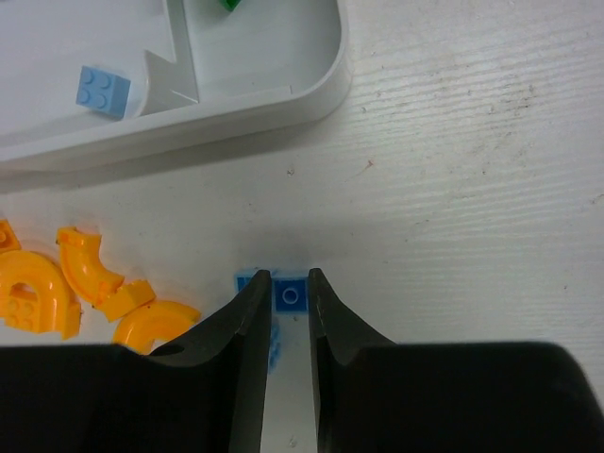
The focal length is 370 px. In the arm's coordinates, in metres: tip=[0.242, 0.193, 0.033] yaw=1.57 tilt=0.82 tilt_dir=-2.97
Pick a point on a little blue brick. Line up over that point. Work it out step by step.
Little blue brick: at (291, 297)
Going straight down, the gripper lands at: (297, 271)
Error right in the picture ≈ -0.002 m
Error up in the picture ≈ -0.011 m
Picture right, in the arm's axes = (cos(yaw), sin(yaw)) = (cos(1.57), sin(1.57)) = (0.001, 1.000)
Picture up, in the arm's axes = (-sin(yaw), cos(yaw)) = (-1.000, 0.001)
Move = error right × picture right + error up × picture up = -0.002 × (0.001, 1.000) + (-0.011) × (-1.000, 0.001) = (0.011, -0.002) m
Target = tip + move = (0.242, 0.193) + (0.011, -0.002) = (0.253, 0.191) m
Length of the move = √(0.011² + (-0.002)²) = 0.011 m
Lined up before the move (within 0.02 m)? 0.011 < 0.02, so yes
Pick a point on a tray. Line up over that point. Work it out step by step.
Tray: at (283, 94)
Going straight down, the gripper lands at: (297, 271)
Error right in the picture ≈ 0.007 m, after correcting for the viewing angle (in raw pixels, the point is left of the landing spot)
Error up in the picture ≈ 0.061 m
Picture right, in the arm's axes = (cos(yaw), sin(yaw)) = (cos(1.57), sin(1.57)) = (0.001, 1.000)
Picture up, in the arm's axes = (-sin(yaw), cos(yaw)) = (-1.000, 0.001)
Move = error right × picture right + error up × picture up = 0.007 × (0.001, 1.000) + 0.061 × (-1.000, 0.001) = (-0.061, 0.007) m
Target = tip + move = (0.242, 0.193) + (-0.061, 0.007) = (0.181, 0.200) m
Length of the move = √((-0.061)² + 0.007²) = 0.061 m
Lined up before the move (within 0.02 m)? 0.061 ≥ 0.02, so no
